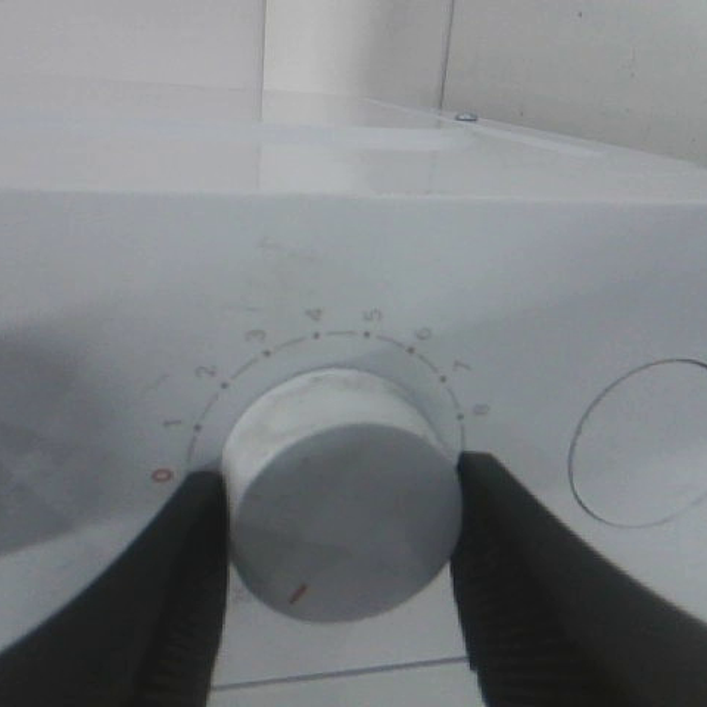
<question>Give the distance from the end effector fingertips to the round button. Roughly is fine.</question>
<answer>approx 7 cm</answer>
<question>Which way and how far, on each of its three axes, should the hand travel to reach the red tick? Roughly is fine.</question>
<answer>0 cm to the left, 1 cm down and 1 cm back, gripper frame.</answer>
